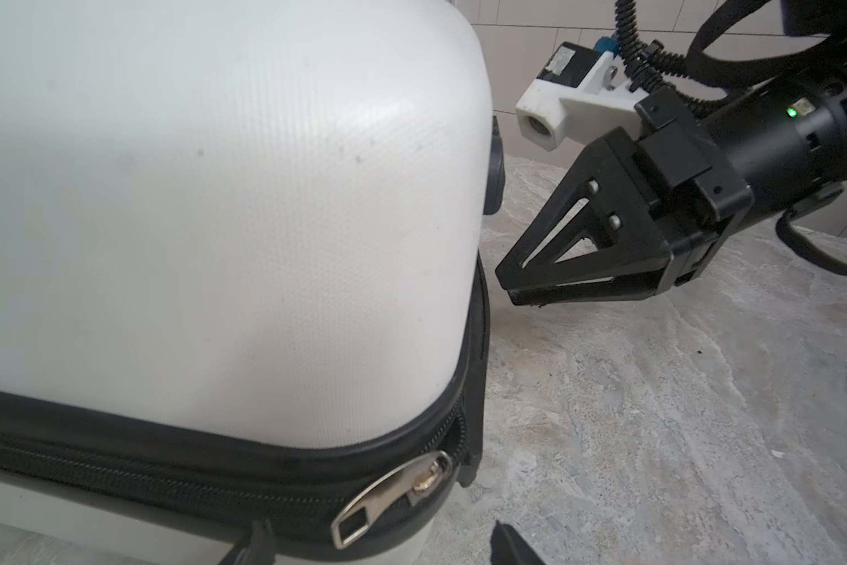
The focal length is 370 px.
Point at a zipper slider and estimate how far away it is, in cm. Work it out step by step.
Location: (421, 474)
Opposite edges: (331, 531), (451, 459)
Span in the image = √((451 − 331)² + (531 − 459)²) = 140 px
Physical span ≈ 3.9 cm
Distance from the camera = focal length × physical span / span in the image = 370 × 3.9 / 140 = 10.3 cm
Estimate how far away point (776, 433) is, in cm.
24.9
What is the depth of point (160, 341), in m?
0.085
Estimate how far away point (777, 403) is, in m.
0.267
